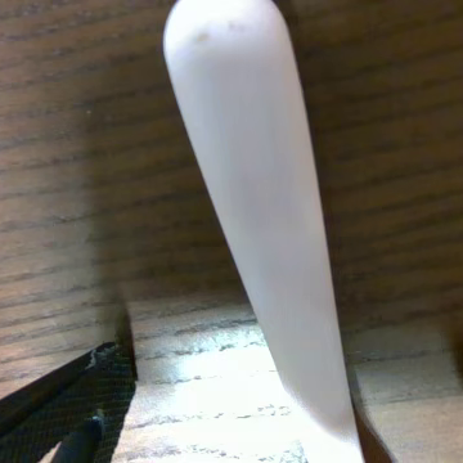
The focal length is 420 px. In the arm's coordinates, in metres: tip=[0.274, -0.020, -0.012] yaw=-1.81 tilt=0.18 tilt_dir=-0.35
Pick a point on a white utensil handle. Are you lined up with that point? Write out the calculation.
White utensil handle: pixel (226, 43)
Spot straight below the gripper: (295, 382)
Gap right in the image ≈ -0.012 m
Gap up in the image ≈ 0.071 m
Image right, in the arm's axes = (cos(yaw), sin(yaw)) = (cos(-1.81), sin(-1.81)) = (-0.237, -0.972)
Image up, in the arm's axes = (-sin(yaw), cos(yaw)) = (0.972, -0.237)
Move = gap right × image right + gap up × image up = -0.012 × (-0.237, -0.972) + 0.071 × (0.972, -0.237) = (0.072, -0.005) m
Goal = tip + move = (0.274, -0.020) + (0.072, -0.005) = (0.346, -0.025) m
Distance to move = √(0.072² + (-0.005)²) = 0.072 m
Lined up (within 0.02 m)? 0.072 ≥ 0.02, so no
